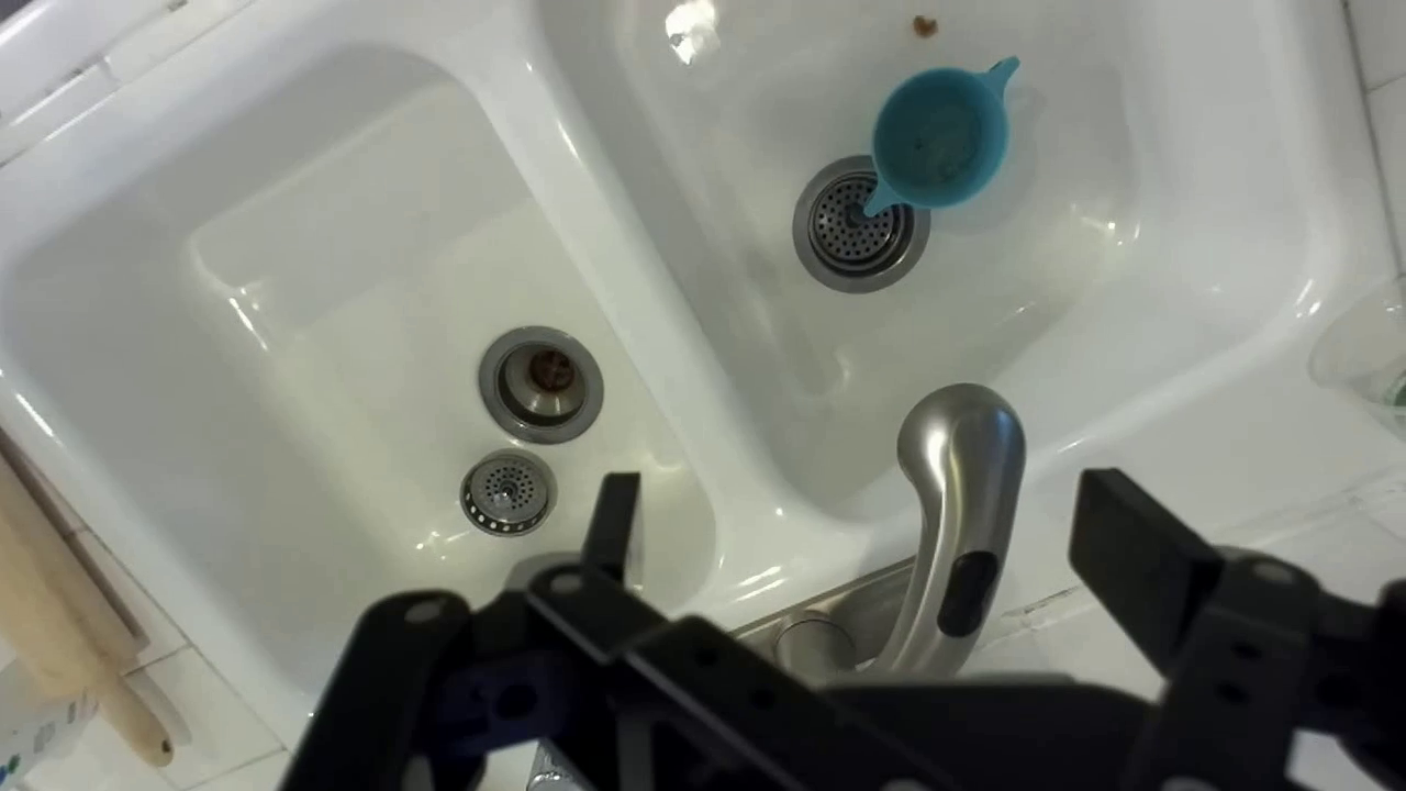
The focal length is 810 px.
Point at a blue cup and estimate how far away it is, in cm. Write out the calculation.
Position in the image: (939, 127)
Edge pixels: (933, 208), (949, 68)
Apparent size = √((949 − 933)² + (208 − 68)²) = 141 px
Real size ≈ 9.8 cm
Distance from the camera = focal length × real size ÷ apparent size = 810 × 9.8 ÷ 141 = 56.3 cm
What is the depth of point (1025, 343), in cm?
65.6
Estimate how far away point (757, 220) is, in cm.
66.8
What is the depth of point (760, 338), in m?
0.68
